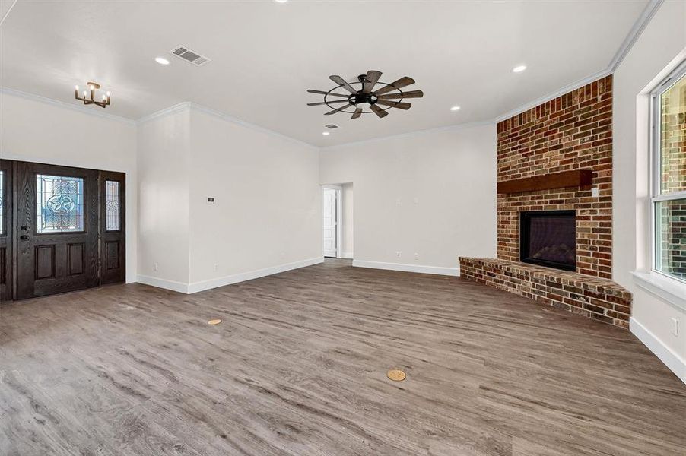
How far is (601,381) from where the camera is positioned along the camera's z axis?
214 cm

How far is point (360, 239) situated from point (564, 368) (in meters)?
5.09

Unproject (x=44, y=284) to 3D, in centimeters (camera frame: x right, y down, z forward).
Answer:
(-454, 86, 455)

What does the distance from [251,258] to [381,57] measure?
4113 mm

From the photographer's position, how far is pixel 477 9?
2.60 metres

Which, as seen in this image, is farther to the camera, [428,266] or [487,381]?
[428,266]

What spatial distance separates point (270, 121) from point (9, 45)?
323 cm

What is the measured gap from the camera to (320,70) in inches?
141

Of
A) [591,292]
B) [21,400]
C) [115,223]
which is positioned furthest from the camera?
[115,223]

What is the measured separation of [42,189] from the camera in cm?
455

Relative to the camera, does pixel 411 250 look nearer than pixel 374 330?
No

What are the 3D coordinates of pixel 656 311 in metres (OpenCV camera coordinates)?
(2.71, 0.73, 2.59)

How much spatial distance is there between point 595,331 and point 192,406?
12.1 ft

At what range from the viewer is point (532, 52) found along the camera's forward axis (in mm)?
3264

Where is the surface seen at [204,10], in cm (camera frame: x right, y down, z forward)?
(-119, -188, 258)

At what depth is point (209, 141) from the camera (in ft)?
16.3

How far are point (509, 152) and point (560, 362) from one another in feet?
13.0

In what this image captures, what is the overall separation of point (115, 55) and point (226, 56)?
3.93 feet

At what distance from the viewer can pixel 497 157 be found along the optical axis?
217 inches

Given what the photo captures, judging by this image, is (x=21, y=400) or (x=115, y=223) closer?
(x=21, y=400)

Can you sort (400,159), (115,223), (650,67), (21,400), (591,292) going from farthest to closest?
1. (400,159)
2. (115,223)
3. (591,292)
4. (650,67)
5. (21,400)

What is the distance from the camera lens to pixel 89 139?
4.96 m

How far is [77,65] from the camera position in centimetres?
347
